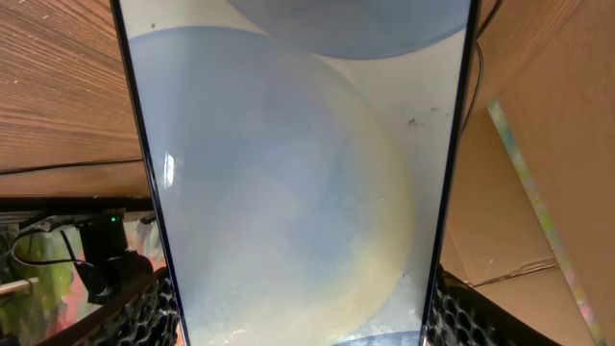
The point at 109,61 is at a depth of 224 millimetres.
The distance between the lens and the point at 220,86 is 68 millimetres.
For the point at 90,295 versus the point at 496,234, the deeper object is the point at 496,234.
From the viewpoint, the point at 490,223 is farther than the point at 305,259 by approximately 743 millimetres.
